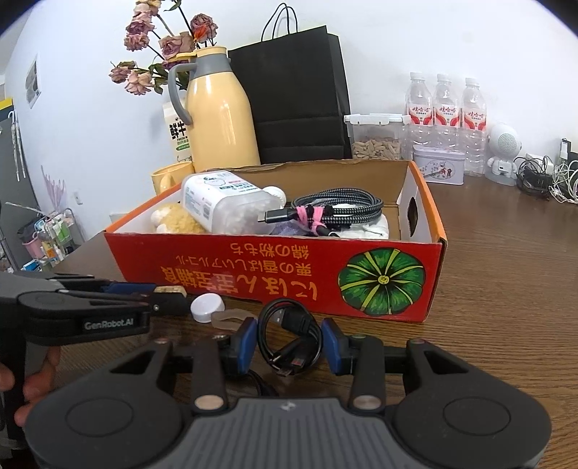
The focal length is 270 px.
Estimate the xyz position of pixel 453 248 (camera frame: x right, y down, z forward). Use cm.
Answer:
(18.2, -1.3, 25.8)

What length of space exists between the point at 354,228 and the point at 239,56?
54.0 cm

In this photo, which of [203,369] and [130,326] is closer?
[203,369]

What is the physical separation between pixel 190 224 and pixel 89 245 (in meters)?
0.360

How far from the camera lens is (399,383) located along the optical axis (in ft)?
0.464

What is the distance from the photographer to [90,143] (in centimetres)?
96.0

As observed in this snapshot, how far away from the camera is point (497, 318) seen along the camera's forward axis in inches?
6.59

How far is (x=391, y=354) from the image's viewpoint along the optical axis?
0.087 metres

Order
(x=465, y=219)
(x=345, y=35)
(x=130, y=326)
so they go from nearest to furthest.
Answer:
1. (x=130, y=326)
2. (x=465, y=219)
3. (x=345, y=35)

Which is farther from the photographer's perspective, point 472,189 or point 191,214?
point 472,189

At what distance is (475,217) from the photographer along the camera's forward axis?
0.314m

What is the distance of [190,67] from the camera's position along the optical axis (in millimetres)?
383

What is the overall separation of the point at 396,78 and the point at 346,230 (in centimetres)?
49.7

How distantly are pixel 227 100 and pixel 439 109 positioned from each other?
429 mm

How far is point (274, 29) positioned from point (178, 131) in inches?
13.94

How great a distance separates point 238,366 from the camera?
9.0 cm

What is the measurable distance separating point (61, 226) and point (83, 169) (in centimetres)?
46.1

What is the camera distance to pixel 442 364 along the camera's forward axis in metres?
0.073

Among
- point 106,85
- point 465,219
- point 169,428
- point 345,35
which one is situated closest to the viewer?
point 169,428

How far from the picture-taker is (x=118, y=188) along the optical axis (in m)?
1.036

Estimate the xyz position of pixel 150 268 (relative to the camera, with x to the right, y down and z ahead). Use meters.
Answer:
(-0.142, 0.008, 0.248)

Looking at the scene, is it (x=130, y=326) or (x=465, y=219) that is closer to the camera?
(x=130, y=326)

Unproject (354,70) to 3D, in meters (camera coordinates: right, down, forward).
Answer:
(0.149, -0.437, 0.492)
